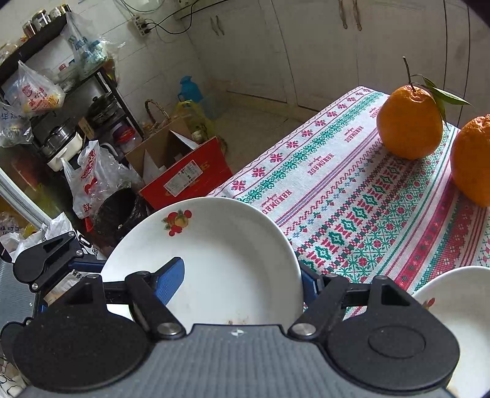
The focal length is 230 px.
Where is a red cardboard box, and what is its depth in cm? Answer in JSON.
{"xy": [203, 169], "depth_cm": 76.0}
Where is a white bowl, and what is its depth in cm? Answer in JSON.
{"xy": [242, 277], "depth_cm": 14.9}
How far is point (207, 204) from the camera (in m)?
0.174
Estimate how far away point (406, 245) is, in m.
0.152
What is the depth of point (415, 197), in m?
0.172
